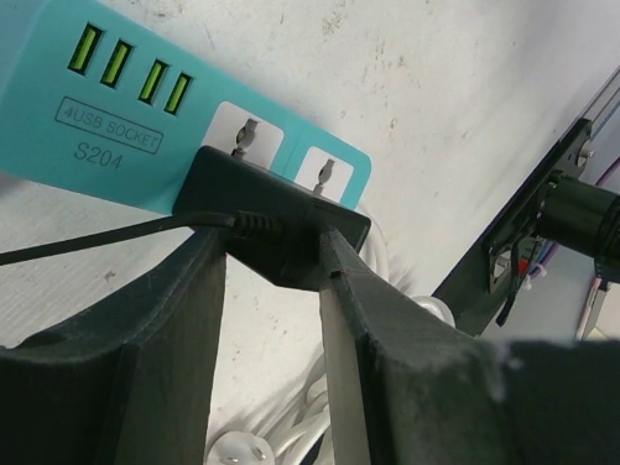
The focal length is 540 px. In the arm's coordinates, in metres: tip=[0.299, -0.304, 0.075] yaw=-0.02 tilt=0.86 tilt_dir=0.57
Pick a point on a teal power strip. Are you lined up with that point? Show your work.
Teal power strip: pixel (88, 106)
Where the gripper would land if it went straight down: (266, 233)
Gap right in the image ≈ -0.030 m
Gap up in the image ≈ 0.035 m
Image right, in the arm's axes = (cos(yaw), sin(yaw)) = (cos(-0.02), sin(-0.02)) = (1.000, -0.020)
Image up, in the arm's axes = (-sin(yaw), cos(yaw)) = (0.020, 1.000)
Move = gap right * image right + gap up * image up = -0.030 * (1.000, -0.020) + 0.035 * (0.020, 1.000) = (-0.029, 0.036) m
Target = tip + move = (0.299, -0.304) + (-0.029, 0.036) = (0.270, -0.268) m
Distance to move = sqrt((-0.029)^2 + 0.036^2) = 0.046 m
Lined up (within 0.02 m)? 0.046 >= 0.02, so no
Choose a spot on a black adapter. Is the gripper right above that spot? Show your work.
Black adapter: pixel (227, 187)
Where the gripper would land if it went straight down: (266, 233)
Gap right in the image ≈ 0.003 m
Gap up in the image ≈ 0.007 m
Image right, in the arm's axes = (cos(yaw), sin(yaw)) = (cos(-0.02), sin(-0.02)) = (1.000, -0.020)
Image up, in the arm's axes = (-sin(yaw), cos(yaw)) = (0.020, 1.000)
Move = gap right * image right + gap up * image up = 0.003 * (1.000, -0.020) + 0.007 * (0.020, 1.000) = (0.003, 0.007) m
Target = tip + move = (0.299, -0.304) + (0.003, 0.007) = (0.302, -0.297) m
Distance to move = sqrt(0.003^2 + 0.007^2) = 0.008 m
Lined up (within 0.02 m)? 0.008 < 0.02, so yes
